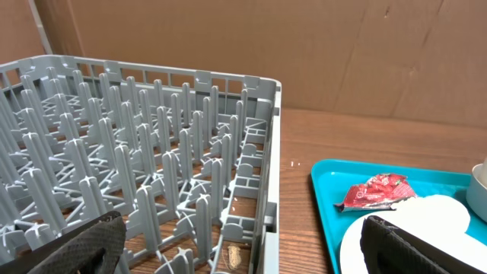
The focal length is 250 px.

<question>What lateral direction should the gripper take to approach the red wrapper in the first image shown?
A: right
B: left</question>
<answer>A: right</answer>
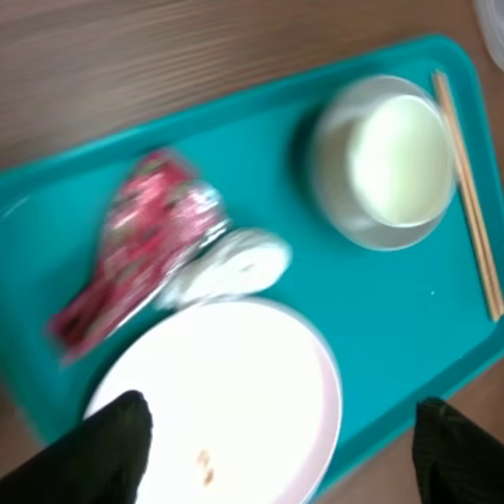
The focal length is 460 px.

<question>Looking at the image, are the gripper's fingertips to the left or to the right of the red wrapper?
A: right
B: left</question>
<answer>A: right</answer>
